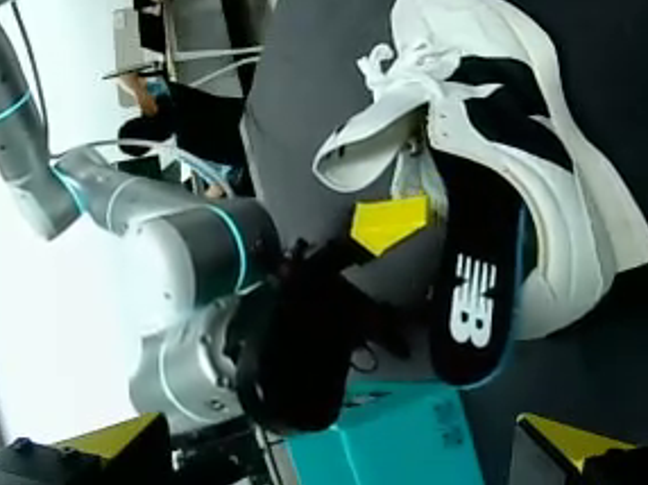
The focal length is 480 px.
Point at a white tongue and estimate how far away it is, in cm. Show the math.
Pixel: (354, 157)
Opposite edges: (325, 185), (421, 89)
Apparent span = √((421 − 325)² + (185 − 89)²) = 136 px
True span ≈ 8.4 cm
Depth = focal length × true span ÷ apparent span = 480 × 8.4 ÷ 136 = 29.6 cm
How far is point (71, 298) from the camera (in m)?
2.87
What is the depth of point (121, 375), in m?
2.85
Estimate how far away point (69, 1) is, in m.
3.36
